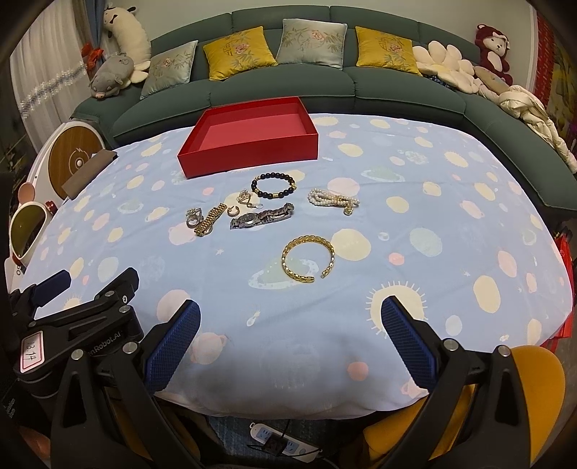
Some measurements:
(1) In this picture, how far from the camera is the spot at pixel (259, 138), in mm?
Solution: About 433 millimetres.
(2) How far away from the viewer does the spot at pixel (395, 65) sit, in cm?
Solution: About 93.8 centimetres.
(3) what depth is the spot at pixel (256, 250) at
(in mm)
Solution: About 256 millimetres.
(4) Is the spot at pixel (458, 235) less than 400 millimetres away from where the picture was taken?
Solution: Yes.
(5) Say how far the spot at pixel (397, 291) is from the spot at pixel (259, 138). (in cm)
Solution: About 38.6 centimetres.
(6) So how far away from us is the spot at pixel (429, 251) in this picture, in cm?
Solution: About 23.4 centimetres.
